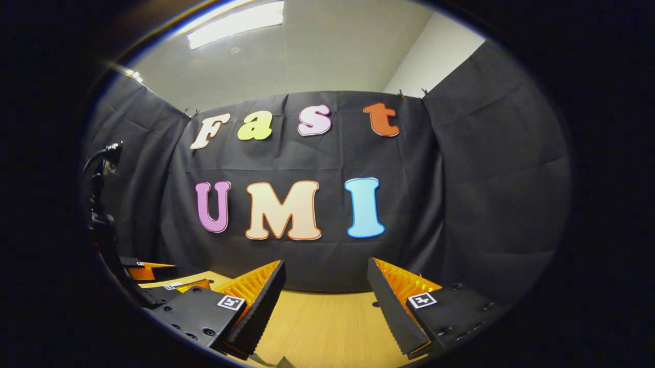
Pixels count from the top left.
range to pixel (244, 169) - 76.6 centimeters
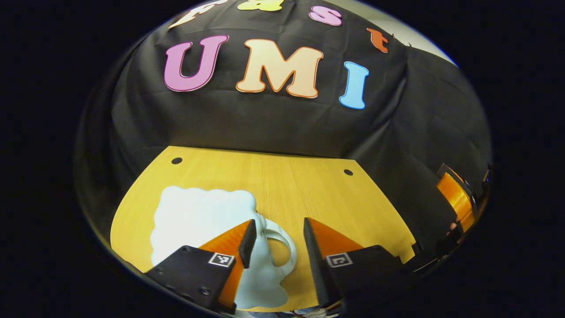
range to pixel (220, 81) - 43.6 centimeters
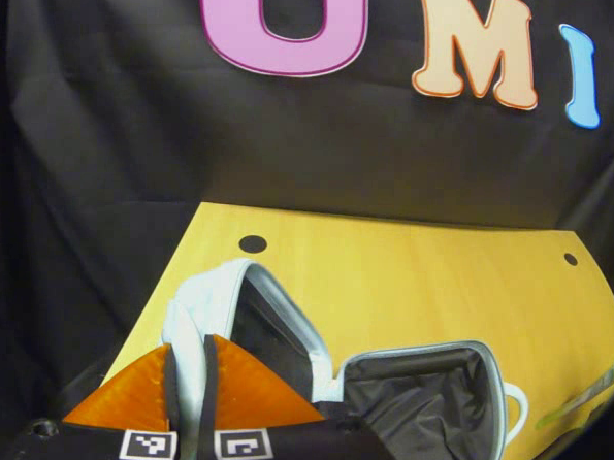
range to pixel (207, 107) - 56.6 centimeters
